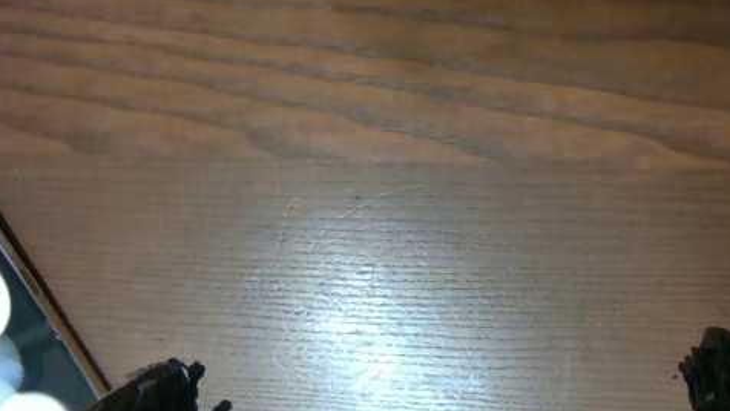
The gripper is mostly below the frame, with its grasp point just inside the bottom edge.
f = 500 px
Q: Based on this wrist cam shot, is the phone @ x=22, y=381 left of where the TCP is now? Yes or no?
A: yes
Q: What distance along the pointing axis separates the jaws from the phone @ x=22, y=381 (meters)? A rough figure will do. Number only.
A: 0.11
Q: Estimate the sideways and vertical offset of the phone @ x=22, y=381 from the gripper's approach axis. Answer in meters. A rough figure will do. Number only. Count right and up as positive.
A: (-0.19, -0.10)
